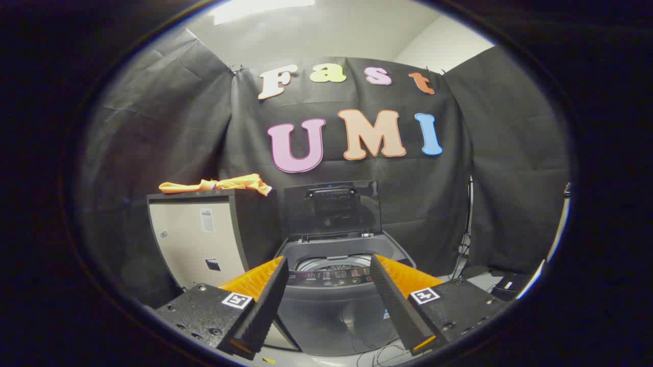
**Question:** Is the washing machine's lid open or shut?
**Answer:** It's open.

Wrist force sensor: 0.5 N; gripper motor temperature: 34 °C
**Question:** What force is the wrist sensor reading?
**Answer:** 0.5 N

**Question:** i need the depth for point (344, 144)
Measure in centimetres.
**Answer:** 80.3

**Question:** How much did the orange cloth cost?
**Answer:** Can't tell from the photo.

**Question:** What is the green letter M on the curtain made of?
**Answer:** The M is orange, not green; its material isn't clear.

